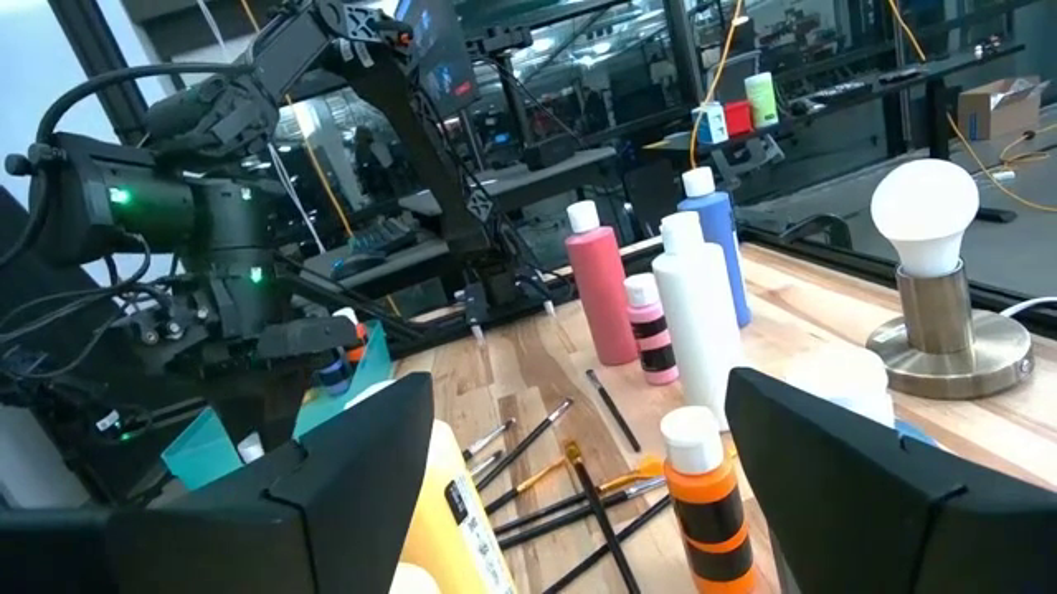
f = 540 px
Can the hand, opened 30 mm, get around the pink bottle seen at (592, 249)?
No
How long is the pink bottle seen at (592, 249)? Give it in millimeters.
170
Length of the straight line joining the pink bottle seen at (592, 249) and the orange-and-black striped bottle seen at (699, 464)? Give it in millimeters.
293
